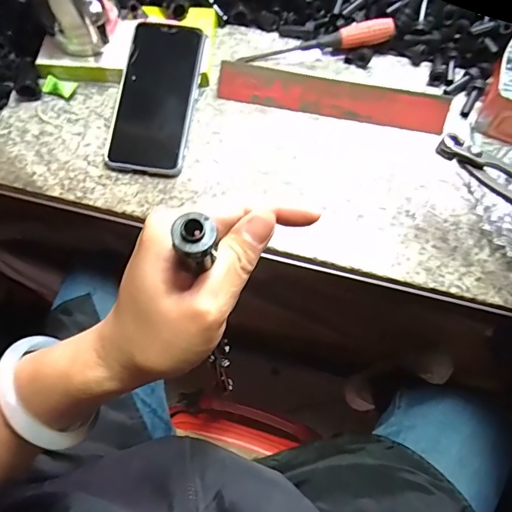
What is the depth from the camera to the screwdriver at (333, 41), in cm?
44.4
